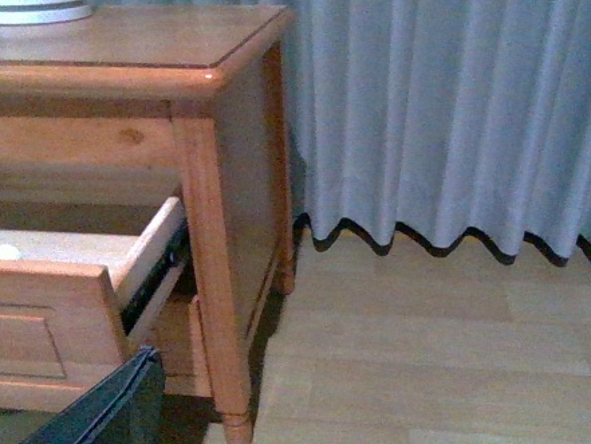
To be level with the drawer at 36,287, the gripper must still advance 23.1 cm.
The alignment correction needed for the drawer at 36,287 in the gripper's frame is 21.7 cm to the left and 14.1 cm down.
